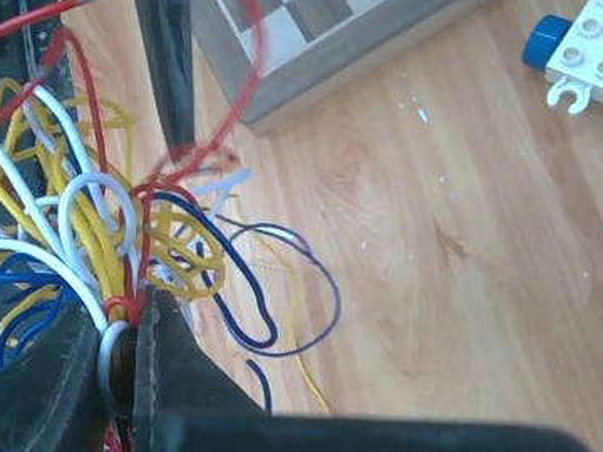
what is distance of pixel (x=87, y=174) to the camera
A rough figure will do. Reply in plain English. Looks like 0.13 m.
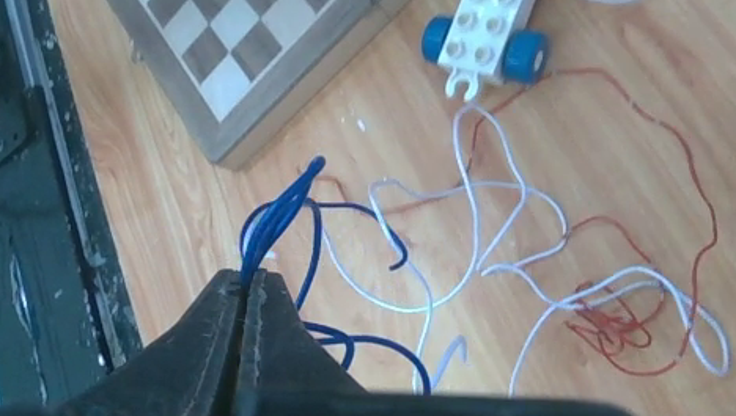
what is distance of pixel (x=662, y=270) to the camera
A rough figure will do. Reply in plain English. Looks like 0.33 m.
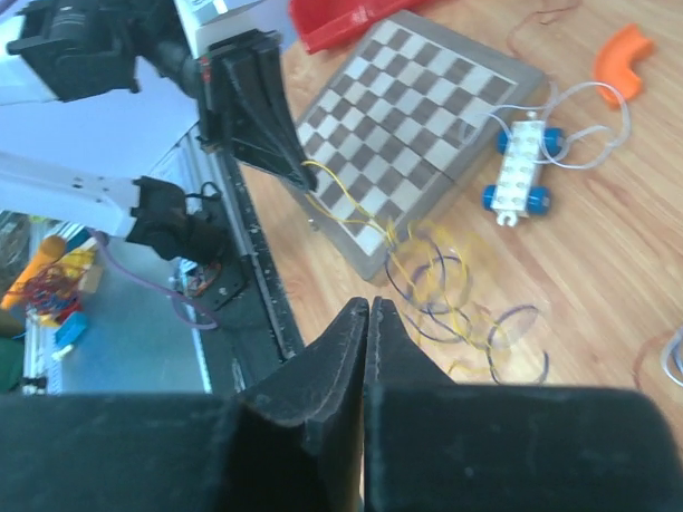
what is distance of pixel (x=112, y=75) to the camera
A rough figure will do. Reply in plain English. Looks like 0.42 m.
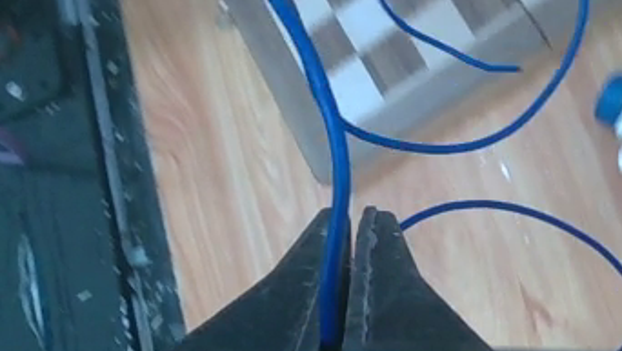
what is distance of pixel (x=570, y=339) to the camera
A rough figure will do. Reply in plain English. Looks like 0.38 m.
